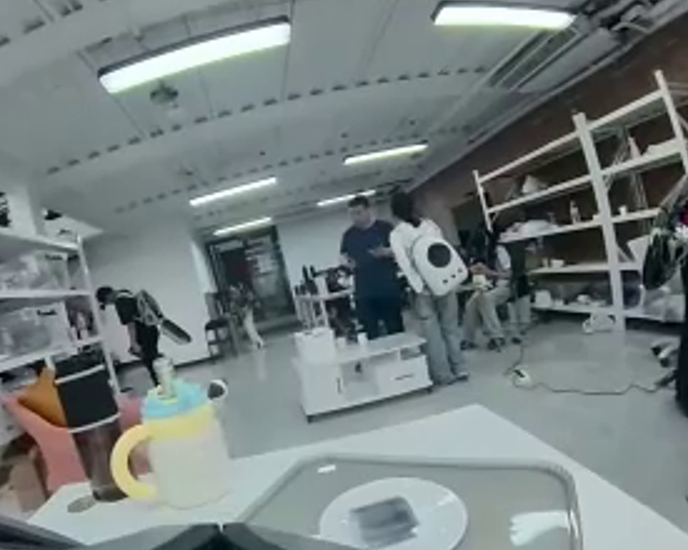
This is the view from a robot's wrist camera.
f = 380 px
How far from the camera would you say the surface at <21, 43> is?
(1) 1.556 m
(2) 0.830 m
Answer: (1)
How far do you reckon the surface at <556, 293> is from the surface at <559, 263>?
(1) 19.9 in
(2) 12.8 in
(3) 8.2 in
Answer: (2)
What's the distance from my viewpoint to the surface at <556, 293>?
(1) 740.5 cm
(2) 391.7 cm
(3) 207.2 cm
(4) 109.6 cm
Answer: (2)
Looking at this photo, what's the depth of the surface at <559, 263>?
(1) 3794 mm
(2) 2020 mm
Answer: (1)
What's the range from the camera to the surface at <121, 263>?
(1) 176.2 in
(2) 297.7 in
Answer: (1)
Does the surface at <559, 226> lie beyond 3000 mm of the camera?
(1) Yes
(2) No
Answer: (1)
